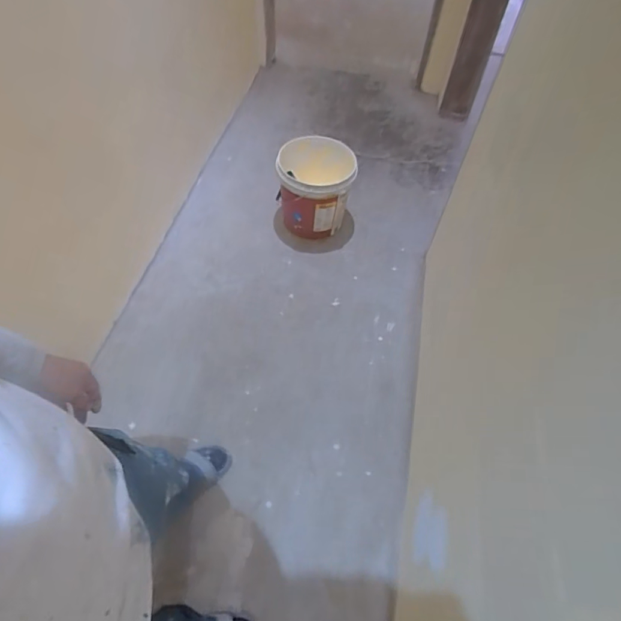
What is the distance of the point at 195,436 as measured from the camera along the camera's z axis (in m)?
1.354

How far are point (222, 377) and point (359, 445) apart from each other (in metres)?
0.485

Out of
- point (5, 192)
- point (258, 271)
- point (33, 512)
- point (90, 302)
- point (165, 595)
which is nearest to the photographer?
point (33, 512)

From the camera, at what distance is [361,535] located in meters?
1.187

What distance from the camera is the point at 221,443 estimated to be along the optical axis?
4.418 ft

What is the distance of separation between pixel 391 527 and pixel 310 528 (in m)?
0.216

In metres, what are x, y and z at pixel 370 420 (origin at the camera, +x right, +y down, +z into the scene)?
(0.184, 0.340, 1.385)

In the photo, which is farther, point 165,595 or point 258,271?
point 258,271

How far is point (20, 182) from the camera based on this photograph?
4.189 feet

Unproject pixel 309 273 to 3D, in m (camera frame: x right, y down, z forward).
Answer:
(-0.003, -0.138, 1.655)

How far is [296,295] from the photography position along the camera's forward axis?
1.622 meters

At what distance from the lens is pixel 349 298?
160.6cm

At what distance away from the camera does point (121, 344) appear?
4.998 feet

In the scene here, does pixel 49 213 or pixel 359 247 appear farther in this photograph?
pixel 359 247

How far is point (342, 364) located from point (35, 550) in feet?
4.204

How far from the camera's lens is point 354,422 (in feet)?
4.542

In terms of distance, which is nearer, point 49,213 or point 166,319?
point 49,213

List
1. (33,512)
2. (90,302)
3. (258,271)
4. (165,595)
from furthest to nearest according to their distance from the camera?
1. (258,271)
2. (90,302)
3. (165,595)
4. (33,512)

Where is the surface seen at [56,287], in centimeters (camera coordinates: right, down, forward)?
(-80.7, -7.3, 142.6)

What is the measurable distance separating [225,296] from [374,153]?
0.972 meters

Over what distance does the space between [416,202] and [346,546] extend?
1321 millimetres

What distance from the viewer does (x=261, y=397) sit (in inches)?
55.89

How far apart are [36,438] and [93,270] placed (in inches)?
50.32
